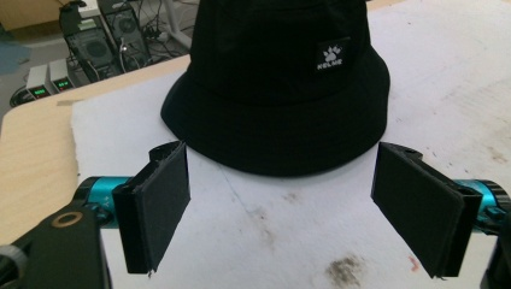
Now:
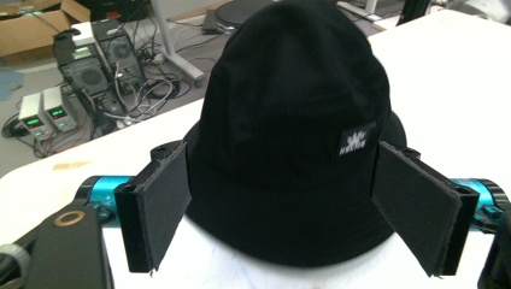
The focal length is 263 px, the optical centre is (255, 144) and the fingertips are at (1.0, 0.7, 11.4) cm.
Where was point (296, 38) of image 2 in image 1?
out of view
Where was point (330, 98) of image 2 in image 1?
[307, 8]
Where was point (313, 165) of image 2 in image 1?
[293, 80]
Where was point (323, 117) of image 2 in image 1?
[300, 26]
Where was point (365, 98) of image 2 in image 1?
[342, 15]
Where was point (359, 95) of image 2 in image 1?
[336, 11]
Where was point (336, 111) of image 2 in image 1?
[312, 21]
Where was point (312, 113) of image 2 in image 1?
[290, 22]
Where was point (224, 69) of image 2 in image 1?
out of view
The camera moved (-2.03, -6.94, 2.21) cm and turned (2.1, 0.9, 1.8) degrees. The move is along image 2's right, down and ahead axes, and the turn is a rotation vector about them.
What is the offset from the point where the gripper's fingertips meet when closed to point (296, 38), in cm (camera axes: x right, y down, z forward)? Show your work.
Same point in image 1: out of view, so can't triangulate
Depth by eye ≈ 20.0 cm
Right of the camera = (x − centre x) × depth / focal length = (296 − 255) × 20.0 / 263 = 3.1 cm
Down from the camera = (y − centre y) × depth / focal length = (38 − 144) × 20.0 / 263 = -8.1 cm
From the fingertips = (right, down, depth) − fingertips = (3.1, -8.1, 20.0) − (1.0, 0.7, 11.4) = (2.1, -8.8, 8.6) cm
Is that point where the fingertips would close? no
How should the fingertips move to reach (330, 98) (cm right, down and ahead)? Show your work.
Same point in image 1: (307, 8)
Lens distortion: small
Without the rotation = (307, 8) rotated by (-2.1, -0.9, -1.8) degrees = (298, 19)
Shift in y = 19 − 98 = -79 px
Pixels from centre = 19 − 144 = -125 px
Depth = (focal length × move down − pixels from centre × move ahead) / shift = (263 × (-6.94) − (-125) × 2.21) / (-79) = (-1825.22 − (-276.25)) / (-79) = -1548.97 / (-79) = 19.6 cm
Right of the camera = (x − centre x) × depth / focal length = (330 − 255) × 19.6 / 263 = 5.6 cm
Down from the camera = (y − centre y) × depth / focal length = (98 − 144) × 19.6 / 263 = -3.4 cm
From the fingertips = (right, down, depth) − fingertips = (5.6, -3.4, 19.6) − (1.0, 0.7, 11.4) = (4.6, -4.1, 8.2) cm
Is that point where the fingertips would close? no
